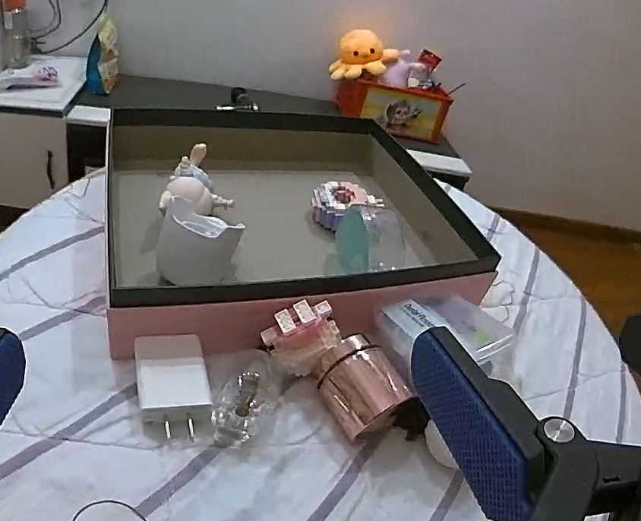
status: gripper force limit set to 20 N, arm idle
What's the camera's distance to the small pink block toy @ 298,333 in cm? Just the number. 26.3
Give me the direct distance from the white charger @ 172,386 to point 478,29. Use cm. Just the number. 162.1
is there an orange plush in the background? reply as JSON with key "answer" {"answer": "yes"}
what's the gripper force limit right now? 20 N
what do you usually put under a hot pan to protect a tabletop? a trivet
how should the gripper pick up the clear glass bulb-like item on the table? gently, with low grip force
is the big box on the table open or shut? open
